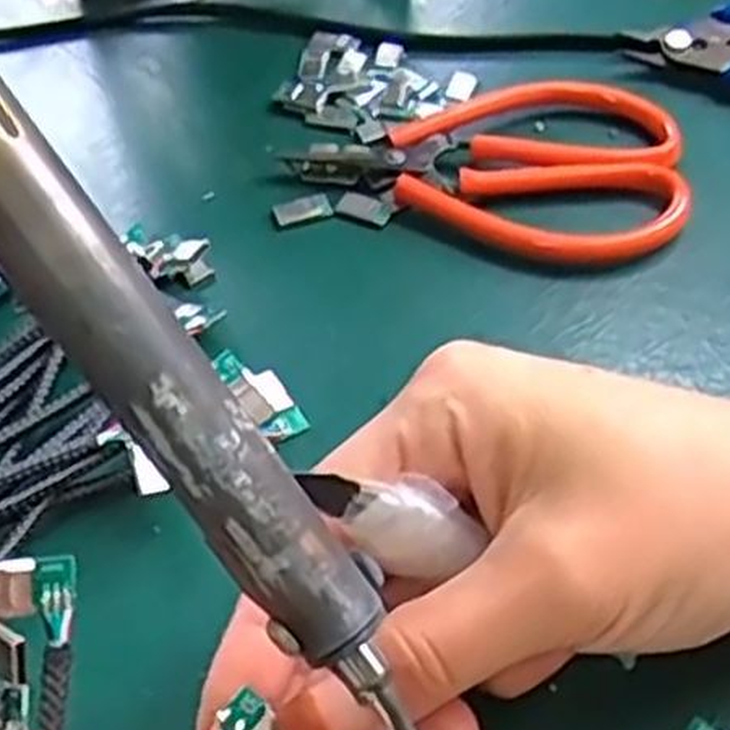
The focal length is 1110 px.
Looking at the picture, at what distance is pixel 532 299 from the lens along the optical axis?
29.9 centimetres

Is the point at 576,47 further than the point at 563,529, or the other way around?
the point at 576,47

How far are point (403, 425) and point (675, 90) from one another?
19.5 centimetres

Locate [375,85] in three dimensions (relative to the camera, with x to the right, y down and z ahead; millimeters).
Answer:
(4, -87, 353)

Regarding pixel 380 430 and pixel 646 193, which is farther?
pixel 646 193

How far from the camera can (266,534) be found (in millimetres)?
131

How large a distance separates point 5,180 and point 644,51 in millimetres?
271

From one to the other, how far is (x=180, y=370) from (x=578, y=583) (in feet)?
0.28

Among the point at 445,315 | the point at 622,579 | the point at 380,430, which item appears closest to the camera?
the point at 622,579

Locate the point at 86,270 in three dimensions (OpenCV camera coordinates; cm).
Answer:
(-3.2, -1.1, 12.9)

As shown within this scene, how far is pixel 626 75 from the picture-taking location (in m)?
0.35

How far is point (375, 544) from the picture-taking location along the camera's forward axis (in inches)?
7.82

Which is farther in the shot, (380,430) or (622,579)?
(380,430)

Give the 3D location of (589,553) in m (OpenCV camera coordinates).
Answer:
(0.037, 0.032, 0.181)

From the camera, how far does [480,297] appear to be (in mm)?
302

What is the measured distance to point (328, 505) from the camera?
0.19 metres

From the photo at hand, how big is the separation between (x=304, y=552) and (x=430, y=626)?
62mm

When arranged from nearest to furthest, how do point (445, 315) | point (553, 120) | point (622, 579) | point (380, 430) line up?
point (622, 579)
point (380, 430)
point (445, 315)
point (553, 120)

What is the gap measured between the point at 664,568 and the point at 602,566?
1.0 cm

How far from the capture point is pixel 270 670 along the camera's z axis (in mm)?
199

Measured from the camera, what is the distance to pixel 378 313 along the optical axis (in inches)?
11.89

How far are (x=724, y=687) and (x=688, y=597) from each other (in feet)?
0.19

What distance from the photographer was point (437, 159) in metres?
0.33
